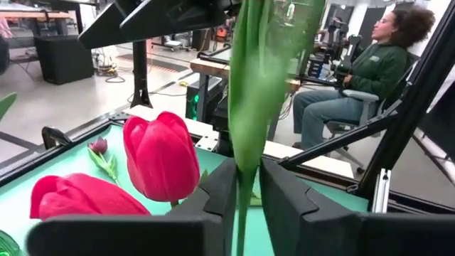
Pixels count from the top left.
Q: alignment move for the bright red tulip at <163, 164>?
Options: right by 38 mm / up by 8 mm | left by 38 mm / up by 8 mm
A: left by 38 mm / up by 8 mm
